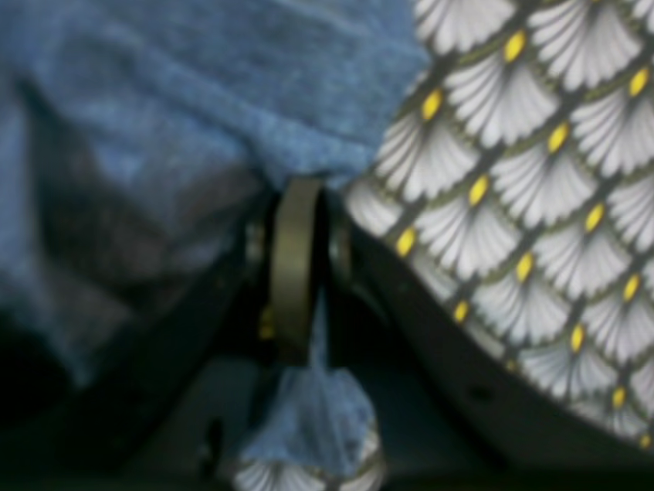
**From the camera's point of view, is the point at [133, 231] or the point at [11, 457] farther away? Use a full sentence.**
Looking at the point at [11, 457] and the point at [133, 231], the one further back is the point at [133, 231].

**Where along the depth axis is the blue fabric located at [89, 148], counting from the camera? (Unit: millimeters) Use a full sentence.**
From where the picture was taken, the blue fabric located at [89, 148] is about 103 millimetres away.

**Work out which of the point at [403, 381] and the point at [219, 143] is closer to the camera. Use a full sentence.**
Of the point at [403, 381] and the point at [219, 143], the lower depth value goes to the point at [403, 381].

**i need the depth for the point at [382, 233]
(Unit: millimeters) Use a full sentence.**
The point at [382, 233] has a depth from the camera of 125 millimetres.

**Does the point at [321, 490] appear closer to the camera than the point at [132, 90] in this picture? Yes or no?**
no

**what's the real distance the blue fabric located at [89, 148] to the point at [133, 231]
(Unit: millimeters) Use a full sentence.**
As the crow flies, the blue fabric located at [89, 148] to the point at [133, 231] is 23 millimetres.

